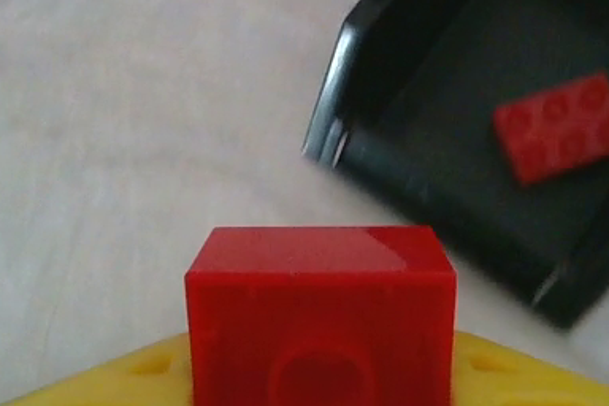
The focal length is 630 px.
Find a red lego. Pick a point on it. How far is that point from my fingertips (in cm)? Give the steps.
Where the fingertips would meet: pixel (321, 367), depth ≈ 9.3 cm
Red lego: pixel (321, 327), depth ≈ 6.8 cm
Forward = object depth − fingertip depth = 6.8 − 9.3 = -2.5 cm
Right of the fingertips ≈ 0.0 cm
Down from the fingertips ≈ -1.4 cm
Total distance = √(forward² + right² + down²) = √((-2.5)² + 0.0² + (-1.4)²) = 2.9 cm
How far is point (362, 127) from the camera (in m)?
0.242
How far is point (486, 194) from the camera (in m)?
0.265
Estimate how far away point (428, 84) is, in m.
0.286
